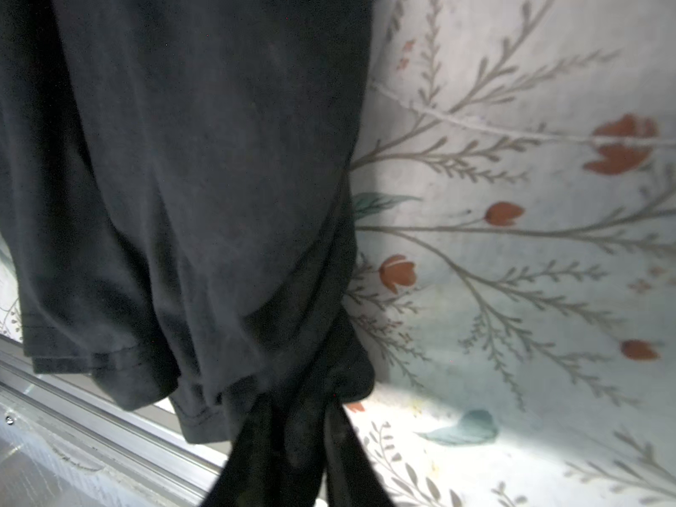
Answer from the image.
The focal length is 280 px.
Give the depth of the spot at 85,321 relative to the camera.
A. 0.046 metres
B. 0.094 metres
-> B
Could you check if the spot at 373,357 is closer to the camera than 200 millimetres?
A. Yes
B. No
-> A
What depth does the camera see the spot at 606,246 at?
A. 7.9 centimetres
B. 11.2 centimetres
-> A
